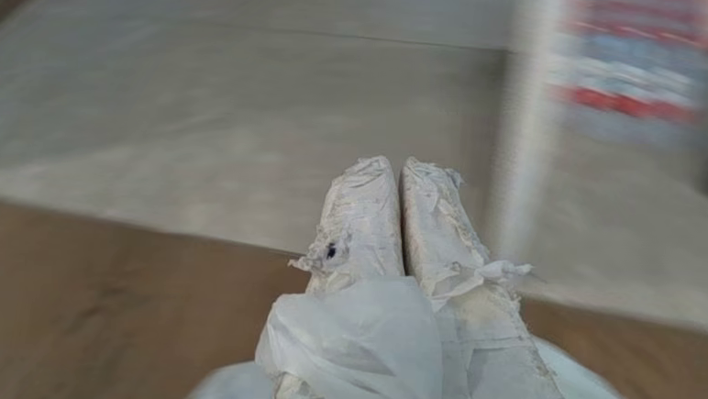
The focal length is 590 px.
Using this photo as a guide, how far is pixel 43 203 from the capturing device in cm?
106.3

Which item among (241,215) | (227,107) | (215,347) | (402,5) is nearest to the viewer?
(215,347)

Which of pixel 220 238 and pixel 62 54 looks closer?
pixel 220 238

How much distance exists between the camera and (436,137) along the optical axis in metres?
1.12

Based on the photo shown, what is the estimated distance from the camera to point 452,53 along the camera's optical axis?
1301mm

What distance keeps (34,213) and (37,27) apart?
2.230 feet

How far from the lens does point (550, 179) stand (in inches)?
40.34

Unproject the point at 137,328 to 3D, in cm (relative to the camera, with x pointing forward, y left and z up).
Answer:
(87.6, 32.5, -19.4)

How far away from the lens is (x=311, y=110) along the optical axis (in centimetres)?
120.1

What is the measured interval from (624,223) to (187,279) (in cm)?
70.3

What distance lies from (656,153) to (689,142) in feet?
0.23

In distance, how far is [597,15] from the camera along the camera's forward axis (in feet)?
3.28

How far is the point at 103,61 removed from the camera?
4.487 ft

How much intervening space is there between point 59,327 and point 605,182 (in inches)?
36.01

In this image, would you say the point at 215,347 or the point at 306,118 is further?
the point at 306,118

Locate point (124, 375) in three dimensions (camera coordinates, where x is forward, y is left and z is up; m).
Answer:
(0.826, 0.325, -0.250)

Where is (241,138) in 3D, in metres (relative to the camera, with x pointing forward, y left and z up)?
(1.155, 0.219, 0.118)

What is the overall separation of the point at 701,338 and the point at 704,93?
56.4 cm

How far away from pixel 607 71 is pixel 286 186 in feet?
1.90

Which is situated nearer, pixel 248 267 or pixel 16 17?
pixel 248 267

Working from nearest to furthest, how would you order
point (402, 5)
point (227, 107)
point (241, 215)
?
1. point (241, 215)
2. point (227, 107)
3. point (402, 5)

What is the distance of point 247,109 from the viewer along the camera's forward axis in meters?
1.21

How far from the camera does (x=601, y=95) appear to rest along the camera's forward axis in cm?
103.2
